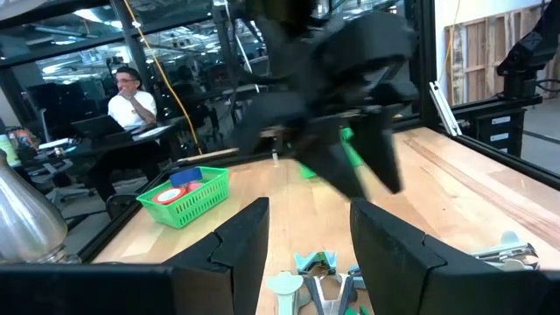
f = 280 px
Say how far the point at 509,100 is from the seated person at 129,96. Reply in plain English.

I'd say 251 centimetres.

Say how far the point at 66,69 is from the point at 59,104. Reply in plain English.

I'd say 39 centimetres.

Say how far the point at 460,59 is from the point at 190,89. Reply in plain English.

I'd say 294 centimetres.

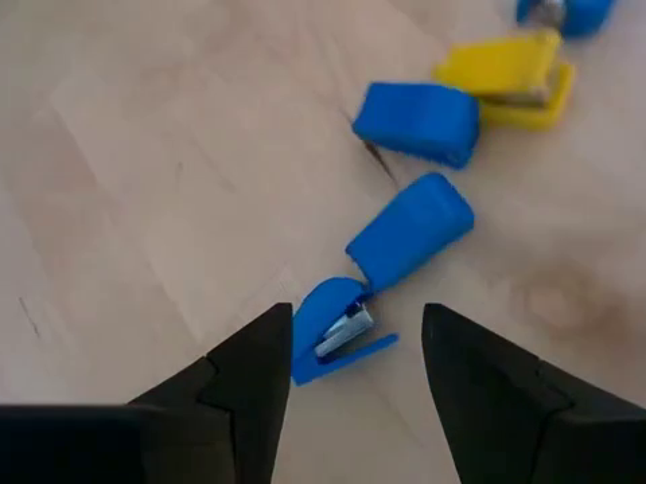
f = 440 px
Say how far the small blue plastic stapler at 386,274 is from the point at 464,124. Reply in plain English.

I'd say 5 centimetres.

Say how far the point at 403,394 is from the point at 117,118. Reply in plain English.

I'd say 18 centimetres.

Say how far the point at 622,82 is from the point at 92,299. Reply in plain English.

I'd say 22 centimetres.

